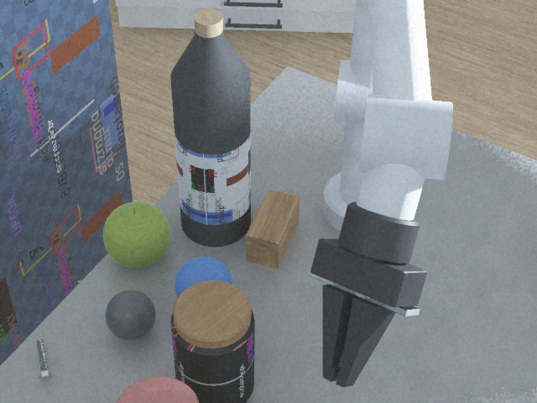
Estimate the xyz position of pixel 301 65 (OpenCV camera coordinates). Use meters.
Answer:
(0.092, -0.375, 2.831)

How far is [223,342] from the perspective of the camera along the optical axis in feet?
3.288

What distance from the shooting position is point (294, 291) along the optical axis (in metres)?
1.213

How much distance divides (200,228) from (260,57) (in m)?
1.672

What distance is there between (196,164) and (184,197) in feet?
0.236

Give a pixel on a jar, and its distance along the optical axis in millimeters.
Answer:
(214, 342), 999 millimeters

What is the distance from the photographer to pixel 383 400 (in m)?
1.107

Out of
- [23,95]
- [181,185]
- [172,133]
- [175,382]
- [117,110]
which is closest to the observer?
[175,382]

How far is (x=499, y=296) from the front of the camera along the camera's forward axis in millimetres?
1211

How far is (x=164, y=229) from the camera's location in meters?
1.206

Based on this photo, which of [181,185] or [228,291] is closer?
[228,291]

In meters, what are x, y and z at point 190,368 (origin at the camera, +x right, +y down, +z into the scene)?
(-0.079, 0.170, 1.036)

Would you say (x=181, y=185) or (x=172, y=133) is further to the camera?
(x=172, y=133)

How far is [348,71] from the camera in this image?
1.141 metres

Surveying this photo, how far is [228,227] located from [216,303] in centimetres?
22.4

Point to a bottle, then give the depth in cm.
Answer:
[212, 135], 113.1 cm

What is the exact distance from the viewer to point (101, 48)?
169.0 cm

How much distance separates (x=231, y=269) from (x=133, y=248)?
125 mm

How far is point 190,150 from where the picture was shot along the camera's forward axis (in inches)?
45.52
